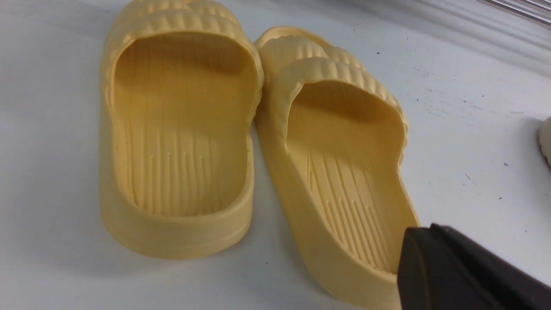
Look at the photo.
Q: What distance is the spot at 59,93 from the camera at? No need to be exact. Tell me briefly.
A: Roughly 0.26 metres from the viewpoint.
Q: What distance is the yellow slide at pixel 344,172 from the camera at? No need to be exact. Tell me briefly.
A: Roughly 0.27 metres from the viewpoint.
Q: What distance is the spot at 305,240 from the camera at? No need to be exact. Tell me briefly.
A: Roughly 0.21 metres from the viewpoint.
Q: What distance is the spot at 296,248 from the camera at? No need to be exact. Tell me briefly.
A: Roughly 0.23 metres from the viewpoint.
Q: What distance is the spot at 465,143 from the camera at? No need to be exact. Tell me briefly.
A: Roughly 0.37 metres from the viewpoint.
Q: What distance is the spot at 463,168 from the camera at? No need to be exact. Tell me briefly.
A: Roughly 0.34 metres from the viewpoint.
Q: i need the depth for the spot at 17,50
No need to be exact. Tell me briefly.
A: About 0.27 metres from the camera.
